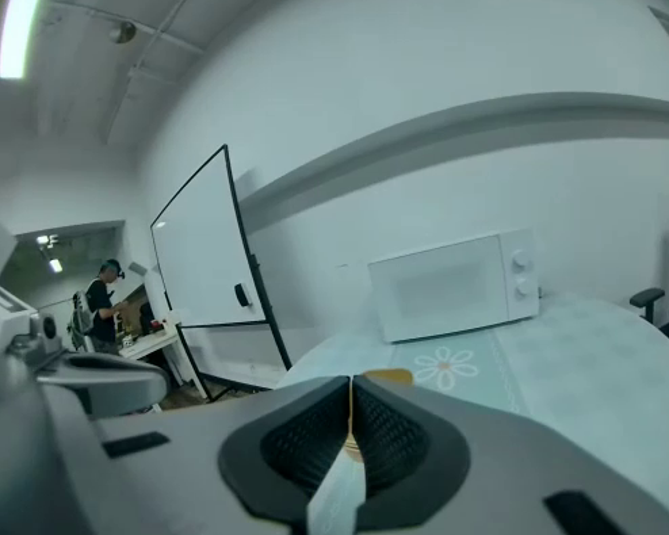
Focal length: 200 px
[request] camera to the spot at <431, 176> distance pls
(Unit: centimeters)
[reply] 79
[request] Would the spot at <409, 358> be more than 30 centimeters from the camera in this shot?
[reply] yes
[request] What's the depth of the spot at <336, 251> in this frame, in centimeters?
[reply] 106
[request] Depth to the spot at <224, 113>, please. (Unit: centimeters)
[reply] 109
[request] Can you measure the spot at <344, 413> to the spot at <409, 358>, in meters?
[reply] 0.45
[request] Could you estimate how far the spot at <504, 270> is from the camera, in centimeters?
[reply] 42
